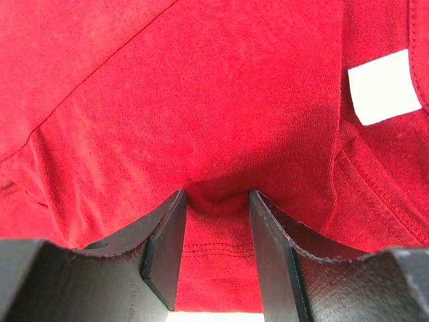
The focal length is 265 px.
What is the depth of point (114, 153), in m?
0.160
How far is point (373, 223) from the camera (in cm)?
14.2
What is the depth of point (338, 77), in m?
0.122
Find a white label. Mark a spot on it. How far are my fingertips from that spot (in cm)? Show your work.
Where the fingertips would meet: at (217, 197), depth ≈ 14.9 cm
White label: at (382, 86), depth ≈ 11.8 cm
Ahead = object depth − fingertip depth = 11.8 − 14.9 = -3.1 cm
Right of the fingertips ≈ 7.5 cm
Down from the fingertips ≈ -5.4 cm
Straight-line distance = √(ahead² + right² + down²) = √((-3.1)² + 7.5² + (-5.4)²) = 9.7 cm
